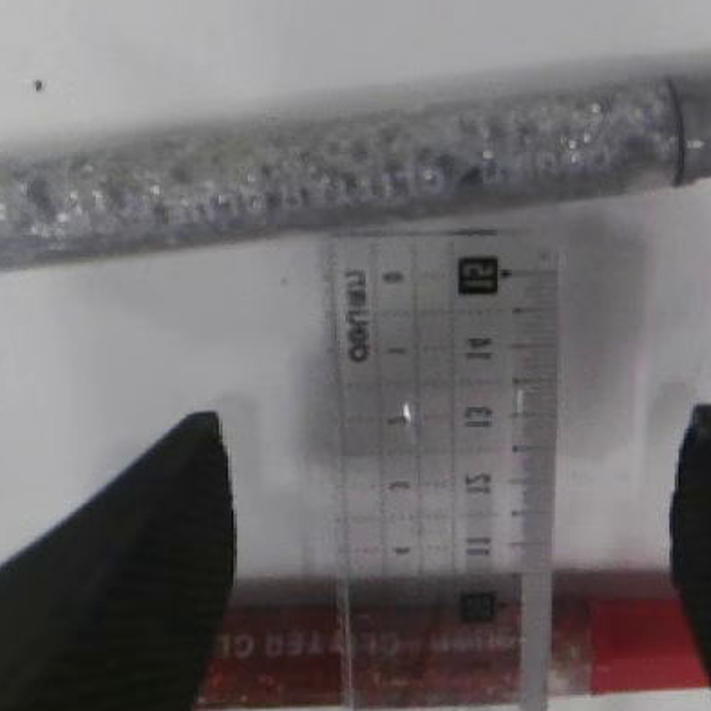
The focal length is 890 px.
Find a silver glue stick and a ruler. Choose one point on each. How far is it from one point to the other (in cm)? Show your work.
Silver glue stick: at (330, 174), depth: about 10.7 cm
Ruler: at (445, 393), depth: about 11.6 cm
Offset across the image: about 3.1 cm
Depth offset = 11.6 - 10.7 = 0.9 cm
Straight-line distance = sqrt(offset across the image^2 + depth offset^2) = sqrt(3.1^2 + 0.9^2) = 3.2 cm
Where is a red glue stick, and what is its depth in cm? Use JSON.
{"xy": [420, 652], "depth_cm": 13.2}
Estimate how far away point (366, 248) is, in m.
0.110
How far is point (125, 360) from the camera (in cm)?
12.6
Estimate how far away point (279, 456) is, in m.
0.133
